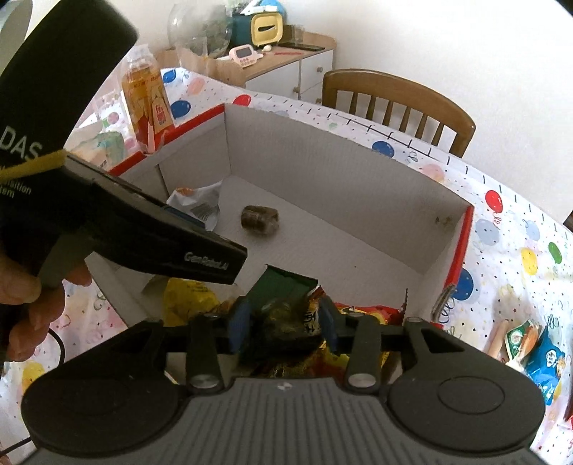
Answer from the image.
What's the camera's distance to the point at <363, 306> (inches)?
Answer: 9.2 in.
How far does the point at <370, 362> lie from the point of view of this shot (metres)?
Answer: Approximately 0.064 m.
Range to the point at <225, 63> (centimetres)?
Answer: Around 53.1 cm.
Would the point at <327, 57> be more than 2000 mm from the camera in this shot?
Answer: Nope
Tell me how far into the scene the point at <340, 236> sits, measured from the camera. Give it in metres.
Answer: It's 0.279 m away.
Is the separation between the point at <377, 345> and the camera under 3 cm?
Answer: Nope
